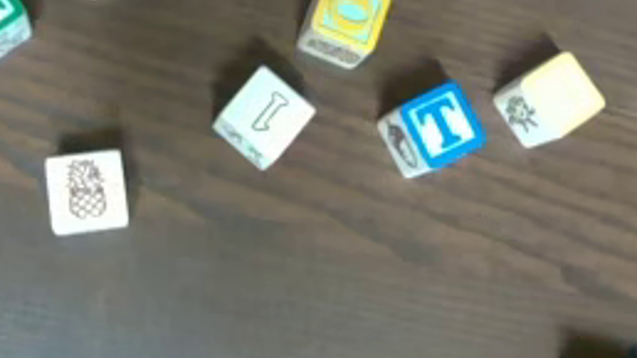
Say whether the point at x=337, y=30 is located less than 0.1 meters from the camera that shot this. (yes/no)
no

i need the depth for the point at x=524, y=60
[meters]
0.404 meters

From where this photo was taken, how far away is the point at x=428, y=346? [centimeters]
37.2 centimeters

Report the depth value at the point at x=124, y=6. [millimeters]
358 millimeters

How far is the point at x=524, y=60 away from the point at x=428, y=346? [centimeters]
14.5 centimeters

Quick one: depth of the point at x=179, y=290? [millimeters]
348 millimeters

